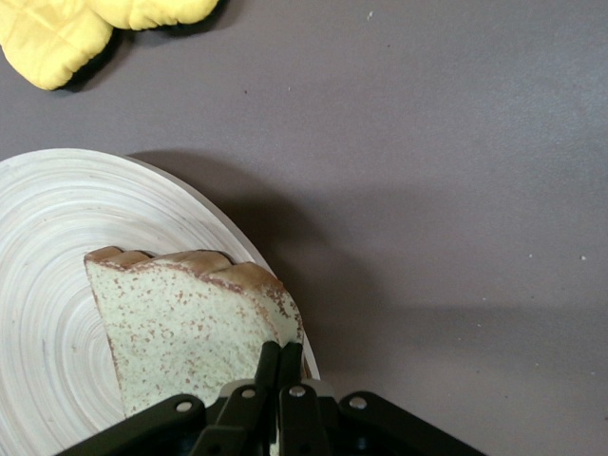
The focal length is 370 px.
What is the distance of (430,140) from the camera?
179mm

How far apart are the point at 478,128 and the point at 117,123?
210 millimetres

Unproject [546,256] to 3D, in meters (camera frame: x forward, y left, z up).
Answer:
(0.172, -0.113, -0.013)

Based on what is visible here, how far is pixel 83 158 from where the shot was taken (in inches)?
7.37

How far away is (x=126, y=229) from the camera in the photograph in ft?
0.68

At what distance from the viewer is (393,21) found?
17.5 centimetres

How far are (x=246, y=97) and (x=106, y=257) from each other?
114mm

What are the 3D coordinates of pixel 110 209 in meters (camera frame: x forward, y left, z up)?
(0.202, 0.108, 0.011)

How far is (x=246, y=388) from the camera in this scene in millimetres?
119

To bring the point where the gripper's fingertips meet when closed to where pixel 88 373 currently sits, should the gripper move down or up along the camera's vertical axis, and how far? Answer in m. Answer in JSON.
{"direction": "down", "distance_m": 0.041}

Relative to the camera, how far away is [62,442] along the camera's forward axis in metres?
0.27

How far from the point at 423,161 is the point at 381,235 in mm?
43

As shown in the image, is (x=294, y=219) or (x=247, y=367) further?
(x=294, y=219)

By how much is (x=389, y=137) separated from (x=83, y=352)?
245mm

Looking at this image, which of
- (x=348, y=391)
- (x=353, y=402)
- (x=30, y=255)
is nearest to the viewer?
(x=353, y=402)

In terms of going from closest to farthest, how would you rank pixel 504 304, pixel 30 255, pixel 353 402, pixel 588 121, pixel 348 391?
pixel 353 402
pixel 588 121
pixel 504 304
pixel 348 391
pixel 30 255

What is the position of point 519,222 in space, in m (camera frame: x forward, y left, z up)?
(0.173, -0.101, 0.003)

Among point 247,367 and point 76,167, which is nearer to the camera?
point 247,367

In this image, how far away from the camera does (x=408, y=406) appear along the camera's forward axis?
204 millimetres

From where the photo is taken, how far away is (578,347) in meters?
0.17

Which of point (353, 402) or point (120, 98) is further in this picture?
point (120, 98)

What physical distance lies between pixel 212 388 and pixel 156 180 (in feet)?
0.34

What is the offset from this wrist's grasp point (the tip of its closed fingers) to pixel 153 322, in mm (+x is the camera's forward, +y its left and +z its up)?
(15, 64, 14)

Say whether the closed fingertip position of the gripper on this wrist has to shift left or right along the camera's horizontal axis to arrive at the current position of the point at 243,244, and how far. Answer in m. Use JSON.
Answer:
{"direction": "left", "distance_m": 0.019}

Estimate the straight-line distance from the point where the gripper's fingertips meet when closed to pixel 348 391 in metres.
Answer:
0.07

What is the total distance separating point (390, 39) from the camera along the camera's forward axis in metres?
0.18

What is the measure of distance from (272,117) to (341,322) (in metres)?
0.12
